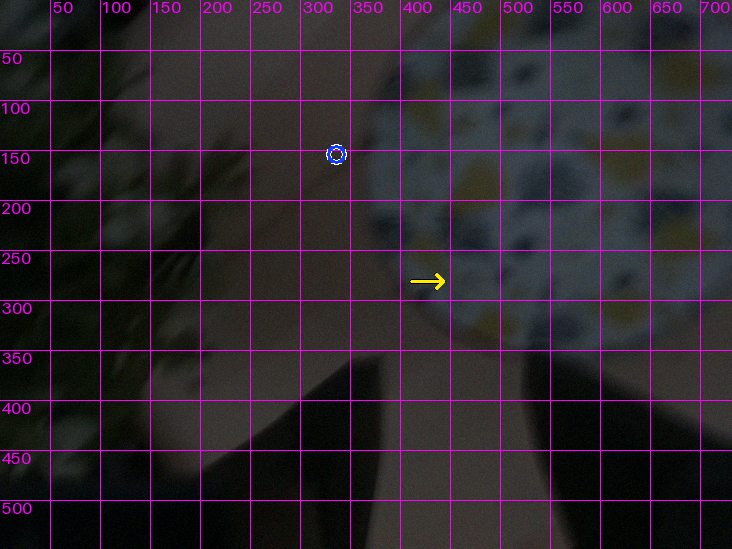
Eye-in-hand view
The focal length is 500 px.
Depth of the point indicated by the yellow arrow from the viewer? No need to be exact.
~18 centimeters
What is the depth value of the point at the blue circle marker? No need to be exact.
~23 centimeters
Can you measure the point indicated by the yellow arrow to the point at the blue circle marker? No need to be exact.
~9 centimeters
